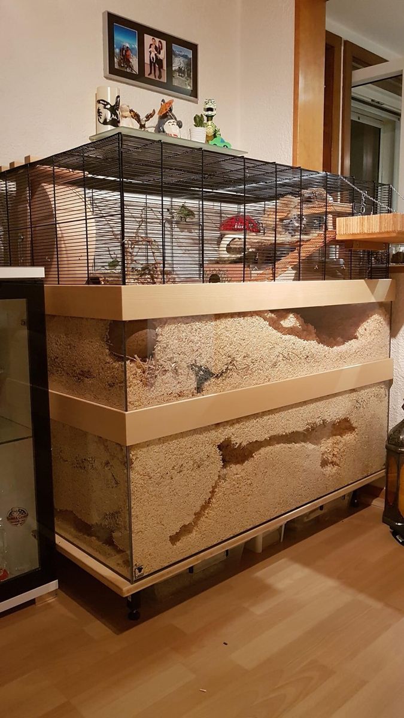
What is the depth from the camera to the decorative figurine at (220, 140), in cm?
215.4
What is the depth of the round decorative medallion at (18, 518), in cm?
164.0
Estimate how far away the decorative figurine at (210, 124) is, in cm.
215.0
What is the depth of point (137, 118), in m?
1.974
